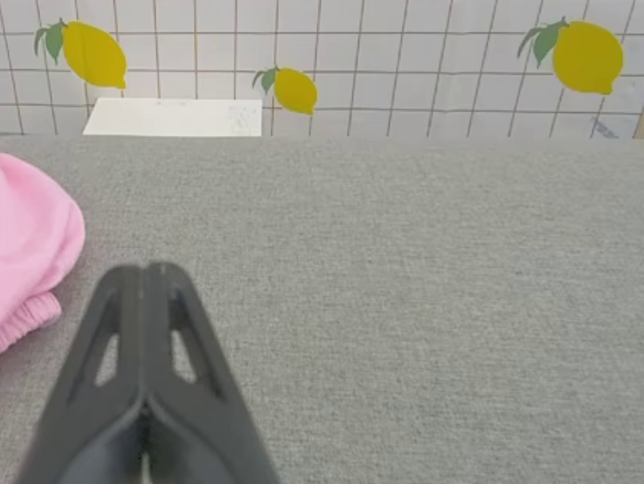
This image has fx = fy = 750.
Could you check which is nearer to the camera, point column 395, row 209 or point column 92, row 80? That's point column 395, row 209.
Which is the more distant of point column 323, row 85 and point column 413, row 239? The farther one is point column 323, row 85.
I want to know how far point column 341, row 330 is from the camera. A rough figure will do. Approximately 317 millimeters.
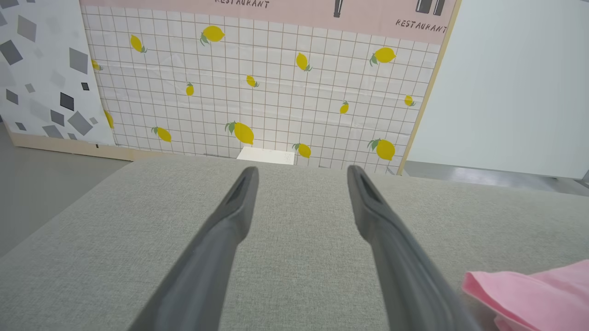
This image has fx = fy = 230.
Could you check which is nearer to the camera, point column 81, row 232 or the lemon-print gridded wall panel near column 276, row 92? That's point column 81, row 232.
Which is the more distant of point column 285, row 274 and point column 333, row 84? The farther one is point column 333, row 84.
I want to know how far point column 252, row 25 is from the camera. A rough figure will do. Approximately 726 millimeters.
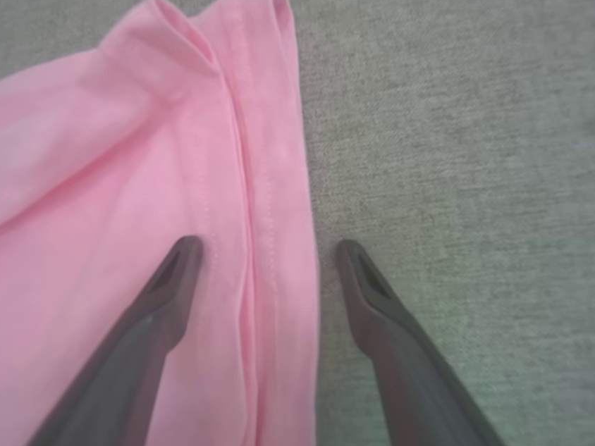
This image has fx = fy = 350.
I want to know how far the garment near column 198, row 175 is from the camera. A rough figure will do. Approximately 103 millimeters.
